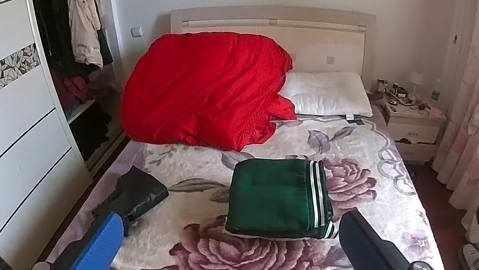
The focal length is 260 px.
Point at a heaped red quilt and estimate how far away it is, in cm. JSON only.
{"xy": [201, 87], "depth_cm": 95.6}
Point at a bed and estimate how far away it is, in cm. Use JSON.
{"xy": [390, 185], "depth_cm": 69.0}
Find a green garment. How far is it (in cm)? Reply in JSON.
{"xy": [279, 199], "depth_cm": 56.2}
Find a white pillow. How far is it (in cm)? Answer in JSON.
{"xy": [330, 97], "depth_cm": 106.6}
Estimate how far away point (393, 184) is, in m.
0.692
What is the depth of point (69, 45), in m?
1.159
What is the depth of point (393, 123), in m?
1.066
